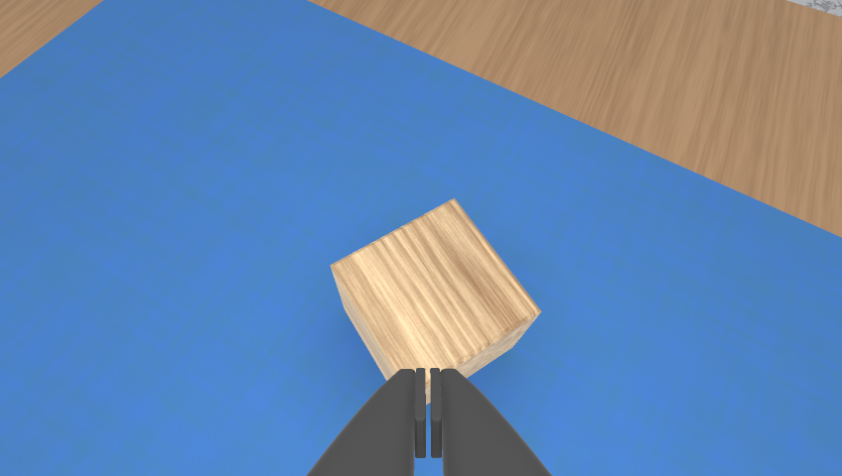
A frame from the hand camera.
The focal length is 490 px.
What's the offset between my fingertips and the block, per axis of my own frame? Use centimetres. Move 0.2cm to the right, 0.4cm up and 3.7cm forward.
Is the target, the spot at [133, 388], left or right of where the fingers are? Going by the photo, left.
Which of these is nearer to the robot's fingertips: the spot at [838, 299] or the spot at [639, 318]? The closer one is the spot at [639, 318].
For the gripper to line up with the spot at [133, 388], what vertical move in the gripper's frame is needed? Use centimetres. Go 4.0cm down.
